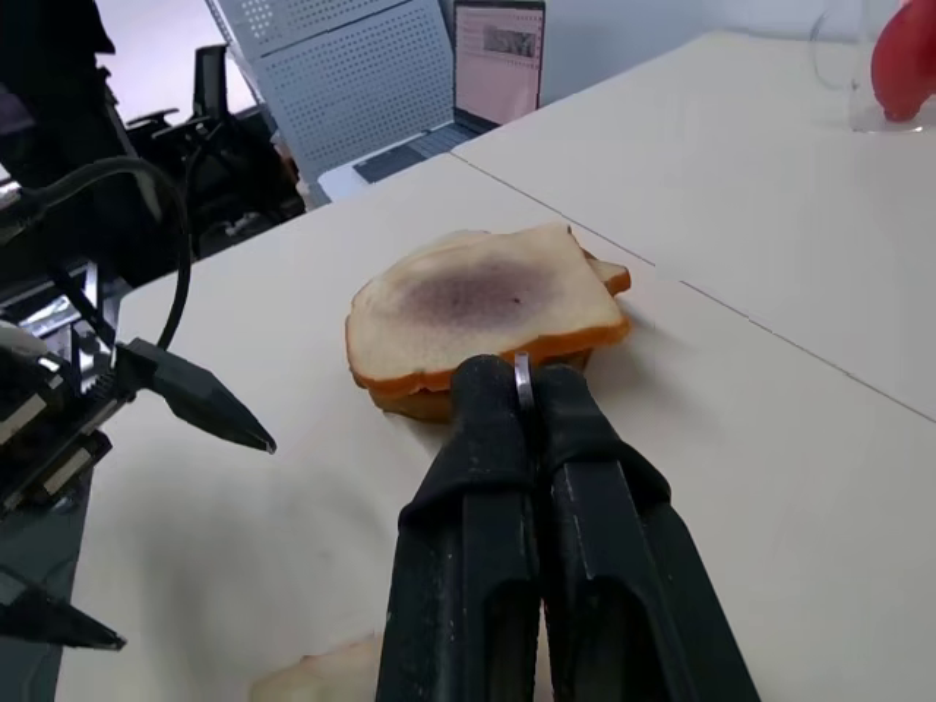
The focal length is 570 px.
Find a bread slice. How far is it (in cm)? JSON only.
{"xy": [476, 293], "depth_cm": 30.5}
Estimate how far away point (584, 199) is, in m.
0.488
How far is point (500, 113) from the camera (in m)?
1.041
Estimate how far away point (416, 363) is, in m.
0.280
